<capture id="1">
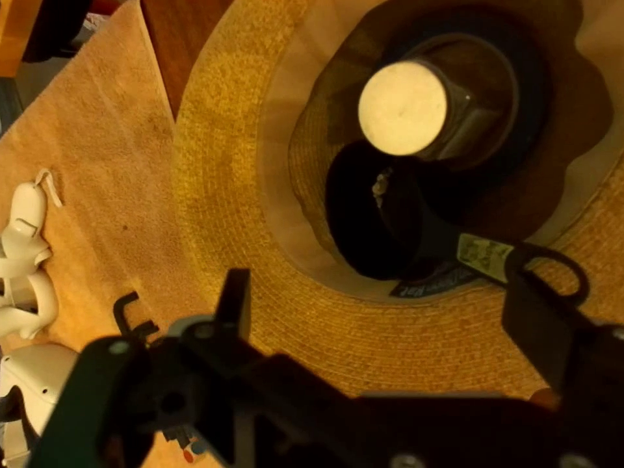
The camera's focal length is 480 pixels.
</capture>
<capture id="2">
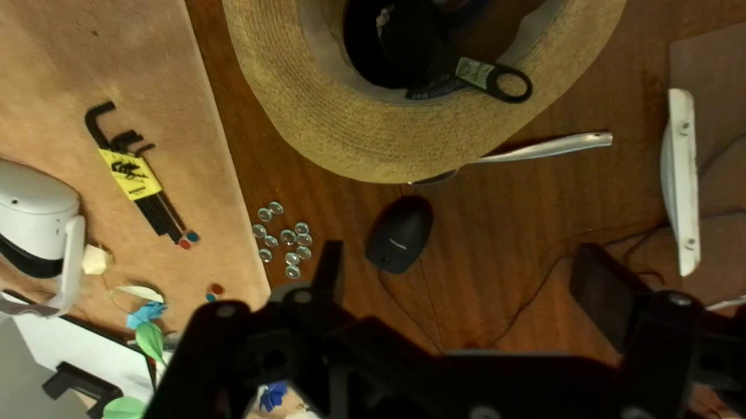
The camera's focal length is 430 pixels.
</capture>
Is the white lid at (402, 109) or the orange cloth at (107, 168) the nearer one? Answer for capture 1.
the white lid
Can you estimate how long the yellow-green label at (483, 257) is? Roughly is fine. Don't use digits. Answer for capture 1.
two centimetres
